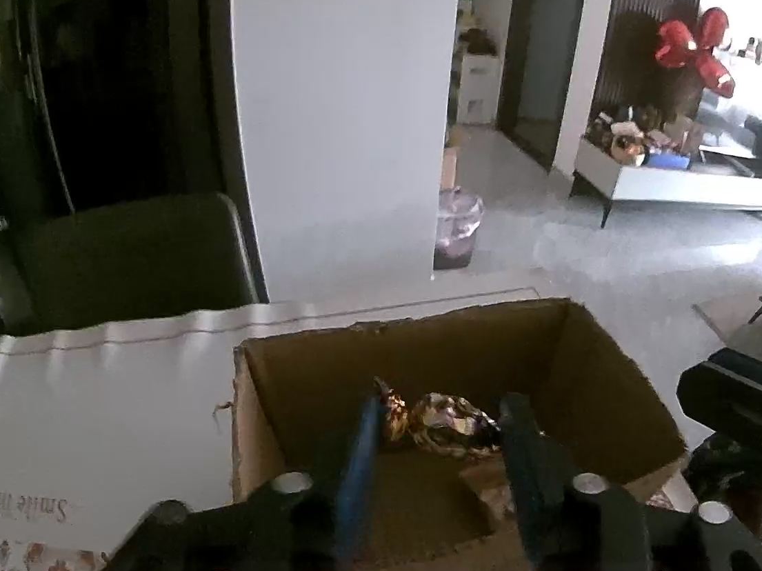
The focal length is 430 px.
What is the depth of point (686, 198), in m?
2.18
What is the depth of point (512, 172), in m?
2.59
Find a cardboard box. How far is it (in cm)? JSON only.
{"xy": [459, 352], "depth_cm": 29.0}
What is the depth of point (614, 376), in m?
0.26
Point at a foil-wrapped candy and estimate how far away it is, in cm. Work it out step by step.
Location: (444, 424)
Edge pixels: (430, 450), (442, 394)
Apparent size = √((442 − 430)² + (450 − 394)²) = 57 px
Actual size ≈ 1.7 cm
Depth = focal length × actual size ÷ apparent size = 430 × 1.7 ÷ 57 = 12.8 cm
